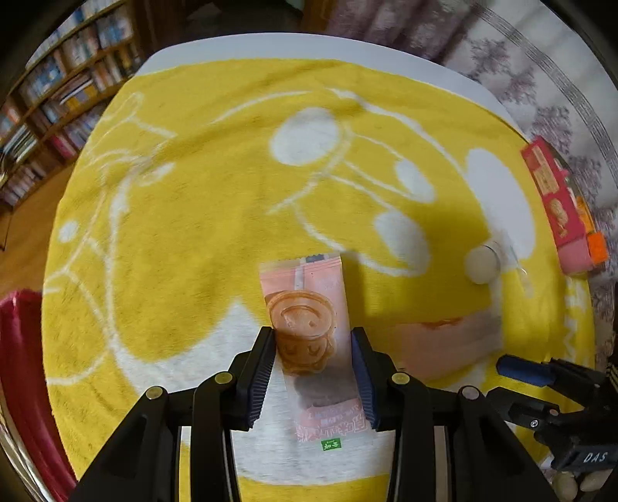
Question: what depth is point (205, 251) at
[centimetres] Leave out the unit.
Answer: 13.6

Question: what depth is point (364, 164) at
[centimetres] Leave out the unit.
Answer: 17.3

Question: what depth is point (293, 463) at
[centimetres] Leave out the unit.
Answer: 10.5

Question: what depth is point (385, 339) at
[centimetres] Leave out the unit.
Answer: 13.8

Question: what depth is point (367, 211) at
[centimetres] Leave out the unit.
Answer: 16.2

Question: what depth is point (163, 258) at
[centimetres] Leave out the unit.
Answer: 13.1

